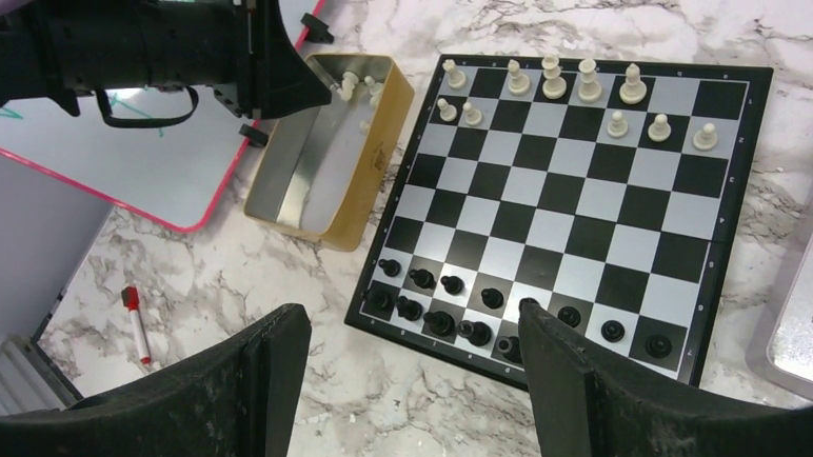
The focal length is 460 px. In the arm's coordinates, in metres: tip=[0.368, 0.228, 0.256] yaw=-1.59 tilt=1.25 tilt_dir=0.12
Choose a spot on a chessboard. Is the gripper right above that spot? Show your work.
Chessboard: pixel (563, 205)
Spot straight below the gripper: (537, 376)
Error right in the picture ≈ 0.036 m
Error up in the picture ≈ 0.131 m
Picture right, in the arm's axes = (cos(yaw), sin(yaw)) = (cos(-1.59), sin(-1.59)) = (-0.019, -1.000)
Picture up, in the arm's axes = (-sin(yaw), cos(yaw)) = (1.000, -0.019)
Move = error right · picture right + error up · picture up = 0.036 · (-0.019, -1.000) + 0.131 · (1.000, -0.019) = (0.130, -0.038) m
Goal = tip + move = (0.368, 0.228) + (0.130, -0.038) = (0.498, 0.190) m
Length of the move = √(0.130² + (-0.038)²) = 0.135 m
Lined up (within 0.02 m)? 0.135 ≥ 0.02, so no
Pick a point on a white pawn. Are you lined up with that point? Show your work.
White pawn: pixel (659, 128)
Spot straight below the gripper: (537, 376)
Error right in the picture ≈ 0.115 m
Error up in the picture ≈ 0.176 m
Picture right, in the arm's axes = (cos(yaw), sin(yaw)) = (cos(-1.59), sin(-1.59)) = (-0.019, -1.000)
Picture up, in the arm's axes = (-sin(yaw), cos(yaw)) = (1.000, -0.019)
Move = error right · picture right + error up · picture up = 0.115 · (-0.019, -1.000) + 0.176 · (1.000, -0.019) = (0.174, -0.118) m
Goal = tip + move = (0.368, 0.228) + (0.174, -0.118) = (0.542, 0.110) m
Length of the move = √(0.174² + (-0.118)²) = 0.210 m
Lined up (within 0.02 m)? 0.210 ≥ 0.02, so no
